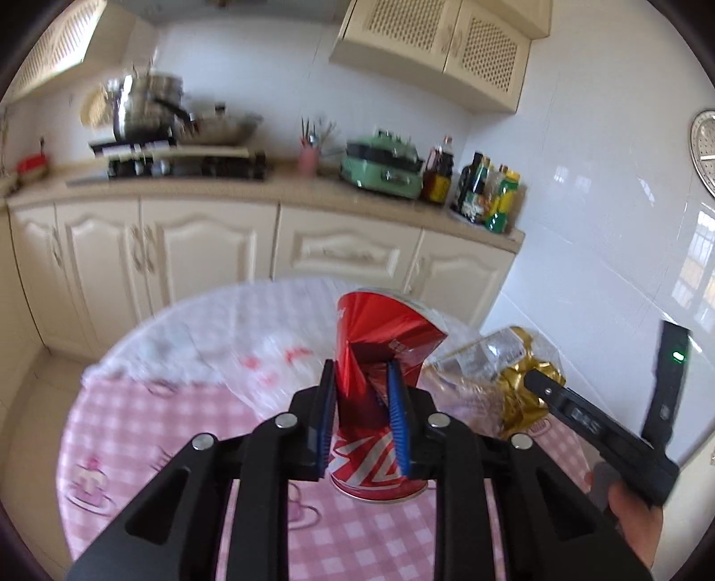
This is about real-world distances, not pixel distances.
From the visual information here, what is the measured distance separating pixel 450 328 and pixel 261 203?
0.531m

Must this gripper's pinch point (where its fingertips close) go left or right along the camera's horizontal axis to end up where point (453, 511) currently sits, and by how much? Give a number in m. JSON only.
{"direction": "right", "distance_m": 0.020}

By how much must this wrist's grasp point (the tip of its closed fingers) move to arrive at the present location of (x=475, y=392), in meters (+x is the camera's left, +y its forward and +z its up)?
(-0.107, 0.099, -0.051)

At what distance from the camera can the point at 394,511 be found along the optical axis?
0.535ft

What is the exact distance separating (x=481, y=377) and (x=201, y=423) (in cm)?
26.9

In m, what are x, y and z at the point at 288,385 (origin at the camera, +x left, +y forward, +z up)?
(0.055, 0.199, -0.066)

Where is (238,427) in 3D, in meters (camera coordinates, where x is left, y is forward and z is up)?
(0.102, 0.197, -0.107)

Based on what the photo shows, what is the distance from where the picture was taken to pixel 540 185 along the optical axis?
77.2 cm

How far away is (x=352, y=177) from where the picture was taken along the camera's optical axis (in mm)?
827

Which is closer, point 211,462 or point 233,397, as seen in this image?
point 211,462

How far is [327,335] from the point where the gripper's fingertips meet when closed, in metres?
0.204

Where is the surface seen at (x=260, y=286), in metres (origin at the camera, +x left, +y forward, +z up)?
(0.147, 0.389, 0.019)

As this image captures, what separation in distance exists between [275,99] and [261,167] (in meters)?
0.391

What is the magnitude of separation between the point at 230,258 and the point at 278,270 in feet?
0.468

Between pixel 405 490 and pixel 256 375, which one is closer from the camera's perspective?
pixel 405 490

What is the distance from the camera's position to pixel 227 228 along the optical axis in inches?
25.45

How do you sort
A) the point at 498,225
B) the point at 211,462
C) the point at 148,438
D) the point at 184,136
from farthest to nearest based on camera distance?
the point at 498,225
the point at 184,136
the point at 148,438
the point at 211,462

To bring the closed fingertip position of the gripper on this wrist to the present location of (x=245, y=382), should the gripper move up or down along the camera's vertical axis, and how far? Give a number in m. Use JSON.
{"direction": "down", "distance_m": 0.035}

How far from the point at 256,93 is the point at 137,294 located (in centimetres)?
92.4

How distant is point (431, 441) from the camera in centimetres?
7.1

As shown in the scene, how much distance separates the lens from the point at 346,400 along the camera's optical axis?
105mm

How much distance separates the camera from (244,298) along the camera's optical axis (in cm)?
35.3

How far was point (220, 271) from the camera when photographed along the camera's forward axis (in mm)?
707

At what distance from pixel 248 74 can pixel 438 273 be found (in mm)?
1144

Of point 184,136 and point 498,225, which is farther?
point 498,225

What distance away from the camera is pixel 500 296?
0.975m

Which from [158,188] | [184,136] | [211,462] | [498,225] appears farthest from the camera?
[498,225]
